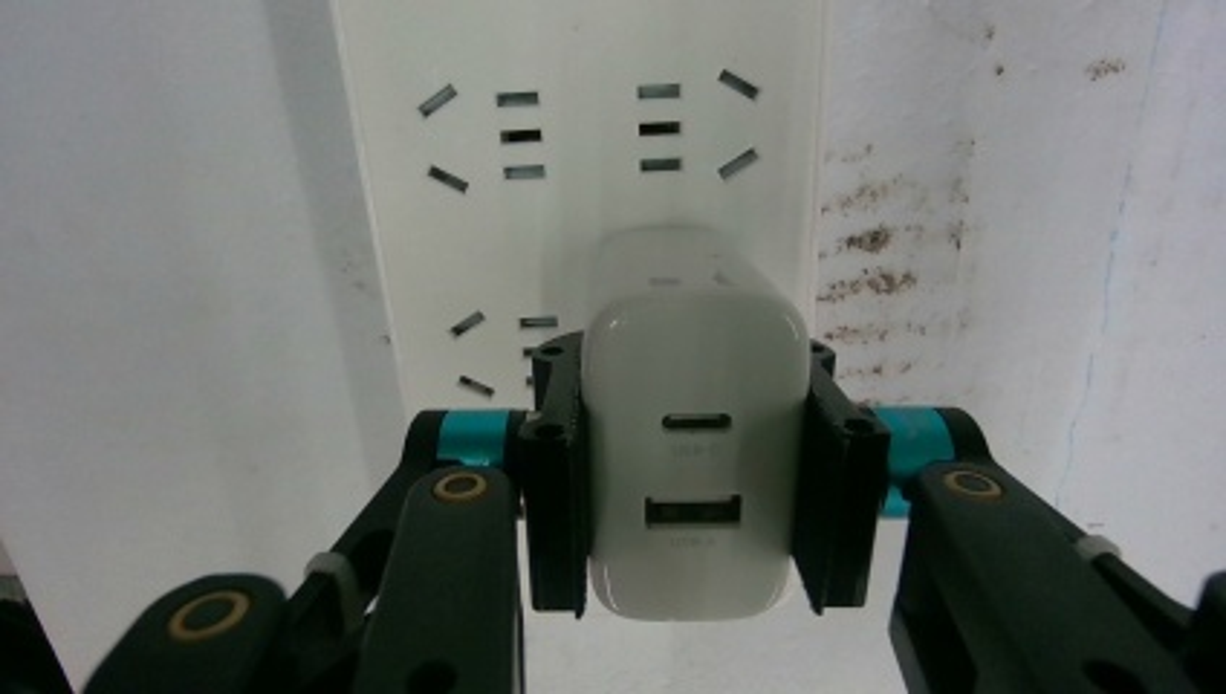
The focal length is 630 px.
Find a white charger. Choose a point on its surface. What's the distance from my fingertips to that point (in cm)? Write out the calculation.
Where the fingertips would meet: at (662, 382), depth: about 11.2 cm
White charger: at (695, 339), depth: about 8.1 cm
Forward = object depth - fingertip depth = 8.1 - 11.2 = -3.1 cm
Right of the fingertips: about 0.2 cm
Down from the fingertips: about -0.7 cm
Total distance = sqrt(forward^2 + right^2 + down^2) = sqrt((-3.1)^2 + 0.2^2 + (-0.7)^2) = 3.2 cm
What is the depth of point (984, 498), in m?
0.068
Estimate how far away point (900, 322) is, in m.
0.157
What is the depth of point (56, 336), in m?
0.156
